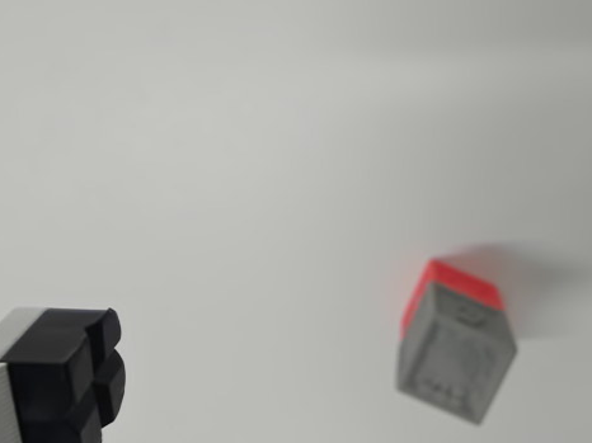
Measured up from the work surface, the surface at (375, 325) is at 0.0 centimeters.
